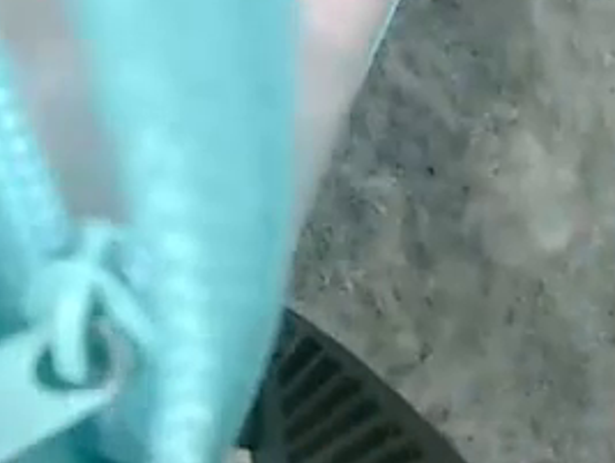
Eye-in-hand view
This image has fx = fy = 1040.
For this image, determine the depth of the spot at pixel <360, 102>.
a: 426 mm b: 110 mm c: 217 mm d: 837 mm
c
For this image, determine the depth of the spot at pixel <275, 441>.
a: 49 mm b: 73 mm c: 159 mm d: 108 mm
d
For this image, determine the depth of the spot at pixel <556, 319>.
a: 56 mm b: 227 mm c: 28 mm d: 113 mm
b
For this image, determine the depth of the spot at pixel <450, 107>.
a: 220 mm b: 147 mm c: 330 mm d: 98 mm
a
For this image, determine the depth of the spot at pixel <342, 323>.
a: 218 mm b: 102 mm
a
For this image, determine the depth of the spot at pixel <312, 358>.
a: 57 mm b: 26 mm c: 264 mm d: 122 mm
d
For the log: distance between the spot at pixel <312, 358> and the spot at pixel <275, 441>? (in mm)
16 mm
